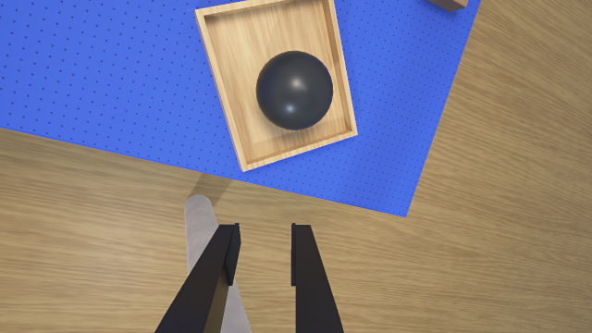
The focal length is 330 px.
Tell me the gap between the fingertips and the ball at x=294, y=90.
Approx. 160mm
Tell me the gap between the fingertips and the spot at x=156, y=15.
Approx. 238mm
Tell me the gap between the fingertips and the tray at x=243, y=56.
Approx. 222mm
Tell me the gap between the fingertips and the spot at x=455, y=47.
Approx. 361mm
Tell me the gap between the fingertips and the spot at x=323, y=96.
Approx. 170mm
